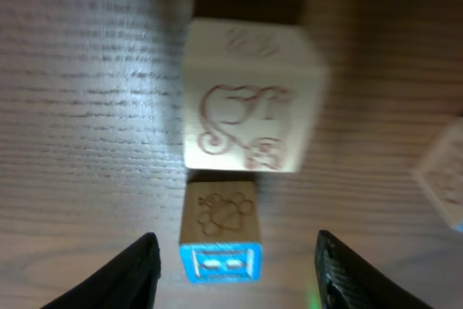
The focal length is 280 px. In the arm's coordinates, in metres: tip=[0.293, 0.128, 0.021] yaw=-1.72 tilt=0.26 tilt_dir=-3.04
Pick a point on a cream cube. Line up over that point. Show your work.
Cream cube: pixel (462, 171)
Where the gripper would land: (229, 225)
Error right in the image ≈ 0.082 m
Error up in the image ≈ 0.021 m
Image right, in the arm's axes = (cos(yaw), sin(yaw)) = (cos(-1.72), sin(-1.72)) = (-0.149, -0.989)
Image up, in the arm's axes = (-sin(yaw), cos(yaw)) = (0.989, -0.149)
Move = error right · image right + error up · image up = 0.082 · (-0.149, -0.989) + 0.021 · (0.989, -0.149) = (0.009, -0.084) m
Goal = tip + move = (0.293, 0.128) + (0.009, -0.084) = (0.302, 0.044) m
Length of the move = √(0.009² + (-0.084)²) = 0.084 m
Lined up to begin with (within 0.02 m)? 0.084 ≥ 0.02, so no
